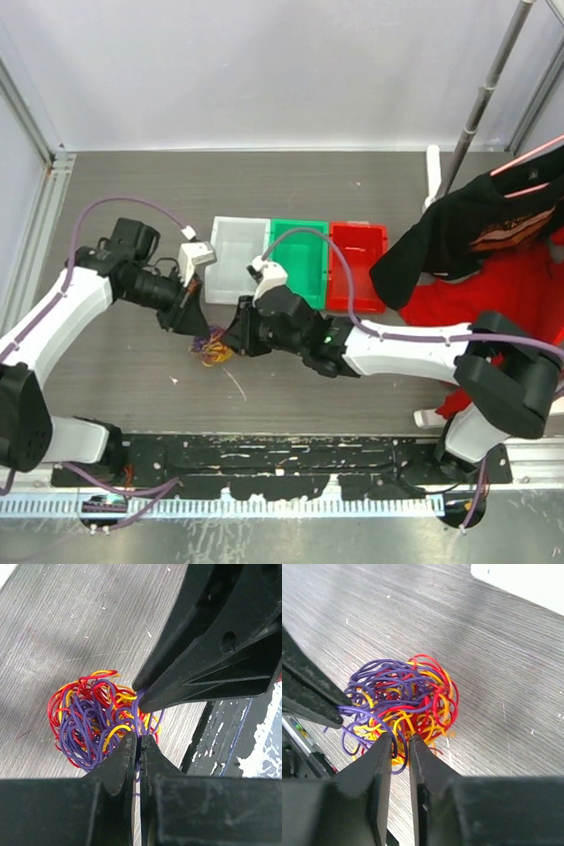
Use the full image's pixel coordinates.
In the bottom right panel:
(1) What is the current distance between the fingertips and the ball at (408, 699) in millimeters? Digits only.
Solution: 25
